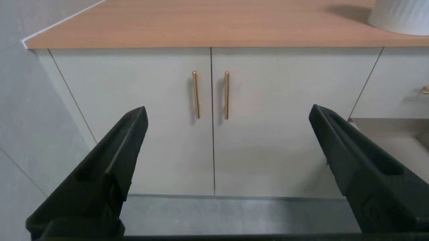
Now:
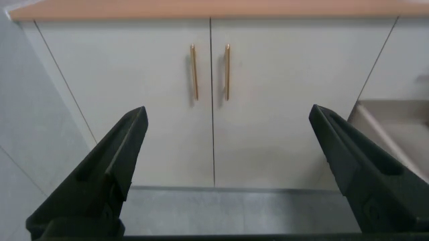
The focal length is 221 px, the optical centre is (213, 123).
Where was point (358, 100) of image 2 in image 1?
[350, 117]
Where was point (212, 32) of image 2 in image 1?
[213, 59]
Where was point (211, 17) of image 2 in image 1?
[211, 48]
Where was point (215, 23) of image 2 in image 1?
[215, 52]
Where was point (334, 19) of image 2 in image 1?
[325, 49]
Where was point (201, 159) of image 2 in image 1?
[202, 170]
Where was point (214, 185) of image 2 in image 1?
[214, 193]
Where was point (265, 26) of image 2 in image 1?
[262, 54]
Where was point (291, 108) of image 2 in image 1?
[286, 125]
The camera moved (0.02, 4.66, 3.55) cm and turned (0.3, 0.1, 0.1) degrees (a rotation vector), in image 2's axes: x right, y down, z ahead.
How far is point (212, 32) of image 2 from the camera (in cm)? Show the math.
Same point in image 1: (213, 59)
Lens distortion: small
Corrected for the turn = (213, 59) rotated by (-0.3, -0.1, -0.1) degrees = (213, 60)
Disparity in y = 60 - 32 = 28 px
Pixels from centre = 60 - 123 = -63 px
Depth = (focal length * move down - pixels from centre * move ahead) / disparity = (221 * 4.66 - (-63) * 3.55) / 28 = (1029.86 - (-223.65)) / 28 = 1253.51 / 28 = 44.8 cm
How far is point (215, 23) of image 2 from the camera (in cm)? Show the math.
Same point in image 1: (215, 52)
Lens distortion: small
Corrected for the turn = (215, 52) rotated by (-0.3, -0.1, -0.1) degrees = (214, 53)
Disparity in y = 53 - 23 = 30 px
Pixels from centre = 53 - 123 = -70 px
Depth = (focal length * move down - pixels from centre * move ahead) / disparity = (221 * 4.66 - (-70) * 3.55) / 30 = (1029.86 - (-248.5)) / 30 = 1278.36 / 30 = 42.6 cm
